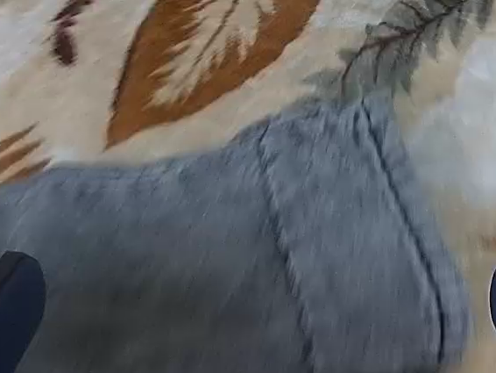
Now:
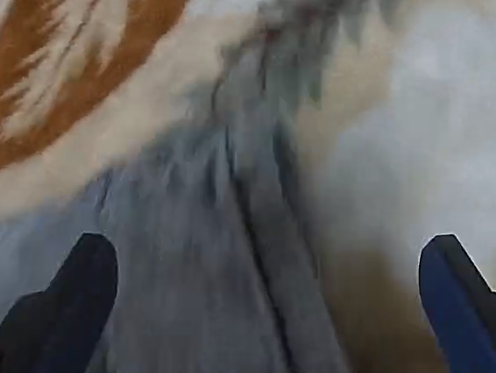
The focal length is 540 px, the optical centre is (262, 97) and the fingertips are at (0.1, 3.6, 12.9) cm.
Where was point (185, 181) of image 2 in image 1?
[336, 128]
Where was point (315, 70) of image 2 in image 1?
[406, 70]
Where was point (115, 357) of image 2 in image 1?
[287, 239]
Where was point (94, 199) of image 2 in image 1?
[252, 141]
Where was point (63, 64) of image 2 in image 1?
[205, 54]
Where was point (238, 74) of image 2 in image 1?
[360, 65]
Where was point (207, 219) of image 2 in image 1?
[353, 153]
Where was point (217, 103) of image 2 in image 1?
[346, 84]
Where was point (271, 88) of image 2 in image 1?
[380, 78]
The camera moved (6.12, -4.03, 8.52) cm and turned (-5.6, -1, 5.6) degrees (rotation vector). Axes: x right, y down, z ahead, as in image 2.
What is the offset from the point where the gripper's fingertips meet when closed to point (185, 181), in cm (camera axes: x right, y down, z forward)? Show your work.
Same point in image 1: (336, 128)
Lens distortion: small
Corrected for the turn = (336, 128) rotated by (5.6, 1, -5.6) degrees = (346, 67)
Shift in x = 346 − 185 = 161 px
Pixels from centre = 346 − 262 = 84 px
Depth = (focal length × move right − pixels from centre × move ahead) / shift = (540 × 6.12 − 84 × 8.52) / 161 = (3304.8 − 715.68) / 161 = 2589.12 / 161 = 16.1 cm
Right of the camera = (x − centre x) × depth / focal length = (185 − 262) × 16.1 / 540 = -2.3 cm
Down from the camera = (y − centre y) × depth / focal length = (181 − 97) × 16.1 / 540 = 2.5 cm
From the fingertips = (right, down, depth) − fingertips = (-2.3, 2.5, 16.1) − (0.1, 3.6, 12.9) = (-2.4, -1.1, 3.2) cm
Is that point where the fingertips would close? no
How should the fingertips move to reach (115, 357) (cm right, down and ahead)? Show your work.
Same point in image 1: (287, 239)
Lens distortion: too large to triangulate
Depth by eye ≈ 13.6 cm
Right of the camera ≈ -4.2 cm
Down from the camera ≈ 7.4 cm
From the fingertips = (right, down, depth) − fingertips = (-4.2, 7.4, 13.6) − (0.1, 3.6, 12.9) = (-4.3, 3.8, 0.7) cm
Is that point where the fingertips would close? no
